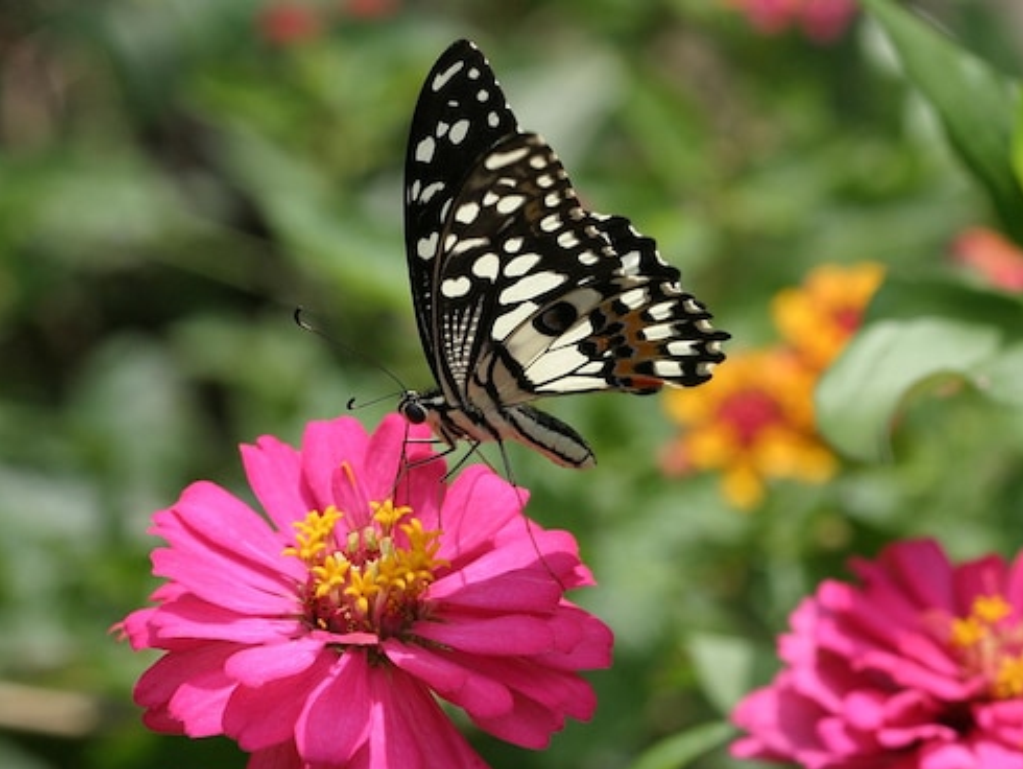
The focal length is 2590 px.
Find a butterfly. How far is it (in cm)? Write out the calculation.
Location: (529, 278)
Opposite edges: (429, 74), (591, 462)
Apparent size = √((591 − 429)² + (462 − 74)²) = 420 px
Real size ≈ 5.6 cm
Depth = focal length × real size ÷ apparent size = 2590 × 5.6 ÷ 420 = 34.5 cm
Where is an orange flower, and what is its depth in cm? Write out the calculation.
Location: (752, 425)
Opposite edges: (673, 446), (813, 412)
Apparent size = √((813 − 673)² + (446 − 412)²) = 144 px
Real size ≈ 2.7 cm
Depth = focal length × real size ÷ apparent size = 2590 × 2.7 ÷ 144 = 48.6 cm
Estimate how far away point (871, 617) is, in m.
0.331
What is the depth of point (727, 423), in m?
0.485
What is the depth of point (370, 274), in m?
0.483
